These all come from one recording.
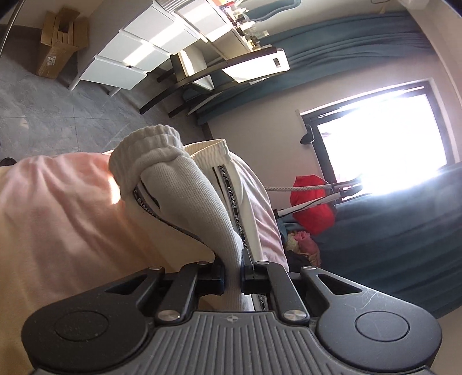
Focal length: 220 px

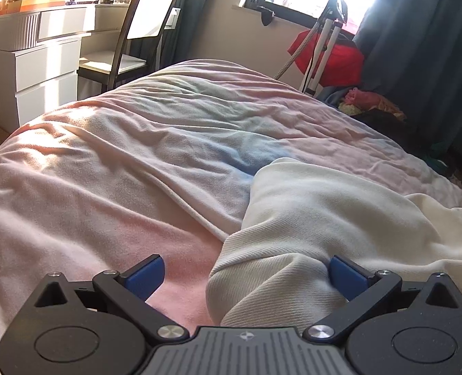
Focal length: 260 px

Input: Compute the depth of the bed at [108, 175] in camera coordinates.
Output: approx. 8.6 inches
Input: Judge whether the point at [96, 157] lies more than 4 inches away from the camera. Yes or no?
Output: yes
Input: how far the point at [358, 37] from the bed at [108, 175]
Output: approx. 62.3 inches
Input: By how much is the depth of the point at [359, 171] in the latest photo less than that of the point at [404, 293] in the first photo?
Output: 39.1 inches
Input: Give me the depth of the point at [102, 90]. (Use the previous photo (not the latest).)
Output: approx. 36.9 inches
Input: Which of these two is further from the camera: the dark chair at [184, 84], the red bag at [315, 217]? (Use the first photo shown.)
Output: the red bag
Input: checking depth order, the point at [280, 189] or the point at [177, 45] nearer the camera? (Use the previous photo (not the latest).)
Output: the point at [177, 45]
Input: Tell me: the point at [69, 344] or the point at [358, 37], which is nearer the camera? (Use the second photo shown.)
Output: the point at [69, 344]
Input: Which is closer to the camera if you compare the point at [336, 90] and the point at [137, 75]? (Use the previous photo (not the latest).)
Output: the point at [137, 75]
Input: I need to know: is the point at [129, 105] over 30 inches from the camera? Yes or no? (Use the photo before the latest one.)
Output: yes
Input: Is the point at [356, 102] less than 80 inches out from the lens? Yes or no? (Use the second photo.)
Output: yes
